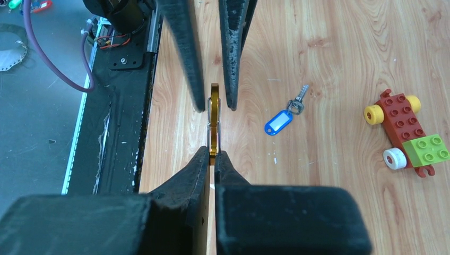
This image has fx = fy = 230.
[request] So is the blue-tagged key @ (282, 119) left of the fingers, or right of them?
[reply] Right
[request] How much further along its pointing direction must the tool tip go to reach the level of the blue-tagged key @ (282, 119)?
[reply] 15.0 centimeters
